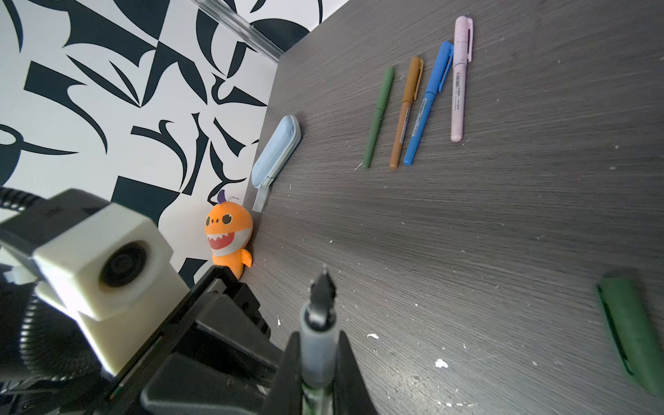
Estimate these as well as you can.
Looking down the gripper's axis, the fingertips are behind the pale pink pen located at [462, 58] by 23 centimeters.
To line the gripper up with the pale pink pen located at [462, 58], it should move 15 centimeters right and 11 centimeters up.
